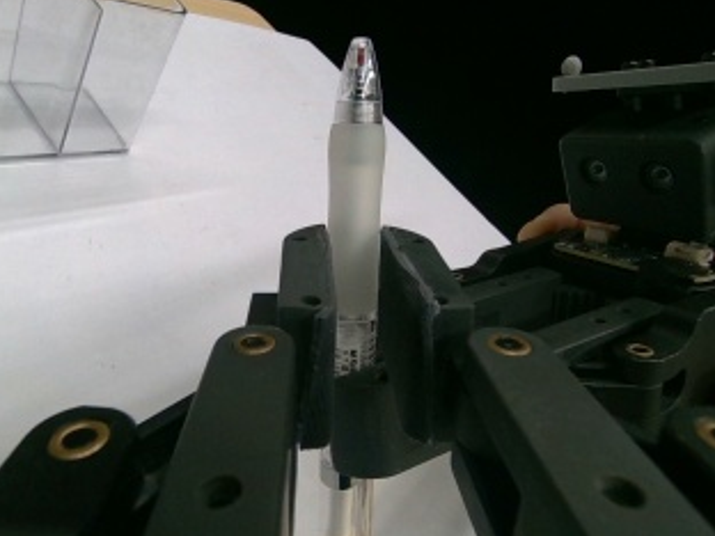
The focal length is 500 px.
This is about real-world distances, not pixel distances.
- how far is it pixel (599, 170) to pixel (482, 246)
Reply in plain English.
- Roughly 323 millimetres.
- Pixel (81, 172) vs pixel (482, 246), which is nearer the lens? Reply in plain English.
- Pixel (81, 172), by the look of it.
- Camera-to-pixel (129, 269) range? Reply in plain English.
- Close to 222 millimetres.
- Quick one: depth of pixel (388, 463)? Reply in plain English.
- 99 millimetres.
